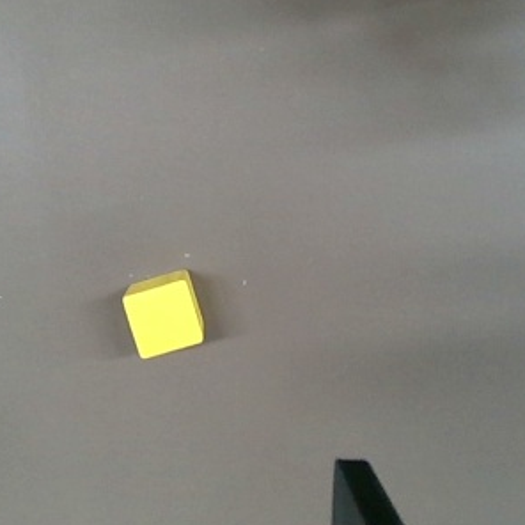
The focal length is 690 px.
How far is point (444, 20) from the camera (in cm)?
51.6
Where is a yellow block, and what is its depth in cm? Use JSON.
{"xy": [162, 304], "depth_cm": 49.7}
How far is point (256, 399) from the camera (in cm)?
55.6
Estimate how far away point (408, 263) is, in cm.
53.9
